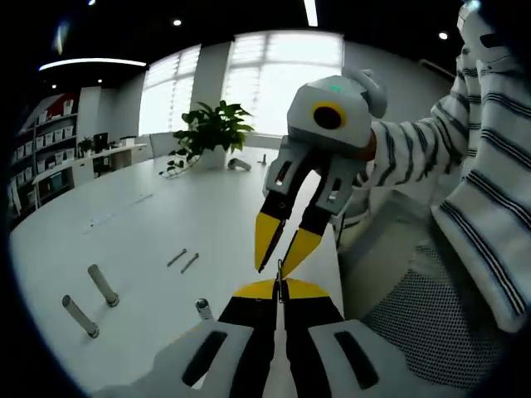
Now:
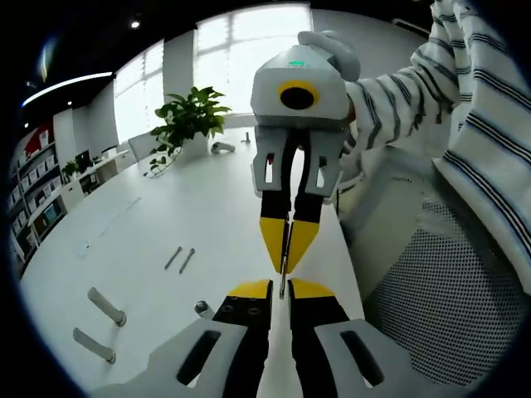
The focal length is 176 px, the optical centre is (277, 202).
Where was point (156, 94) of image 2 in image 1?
[184, 97]
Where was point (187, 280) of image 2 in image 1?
[188, 280]
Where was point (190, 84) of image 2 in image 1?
[218, 96]
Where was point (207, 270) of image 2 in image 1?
[208, 276]
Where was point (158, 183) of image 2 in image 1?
[171, 185]
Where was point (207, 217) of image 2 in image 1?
[215, 228]
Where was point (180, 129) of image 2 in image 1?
[202, 138]
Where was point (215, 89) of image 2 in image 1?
[242, 106]
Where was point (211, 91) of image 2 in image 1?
[239, 108]
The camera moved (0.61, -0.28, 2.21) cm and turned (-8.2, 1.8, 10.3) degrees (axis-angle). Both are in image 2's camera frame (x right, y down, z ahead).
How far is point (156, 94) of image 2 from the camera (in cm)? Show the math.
In image 1: (184, 97)
Lens distortion: too large to triangulate
Depth by eye ≈ 210.9 cm
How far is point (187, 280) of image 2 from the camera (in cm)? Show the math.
In image 1: (188, 280)
Lens distortion: too large to triangulate
Depth by eye ≈ 20.6 cm
